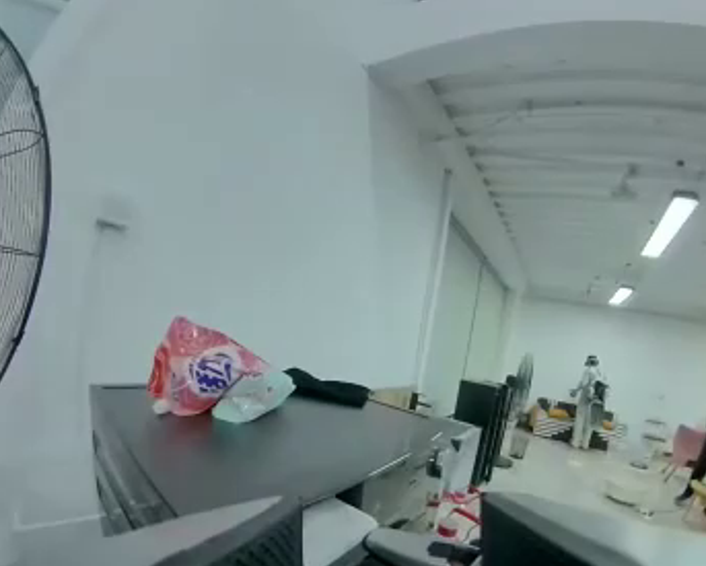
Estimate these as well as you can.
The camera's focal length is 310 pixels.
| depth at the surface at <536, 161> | 235 cm. |
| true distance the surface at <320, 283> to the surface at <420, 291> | 108 cm. |
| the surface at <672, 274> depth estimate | 293 cm. |
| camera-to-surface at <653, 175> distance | 182 cm. |
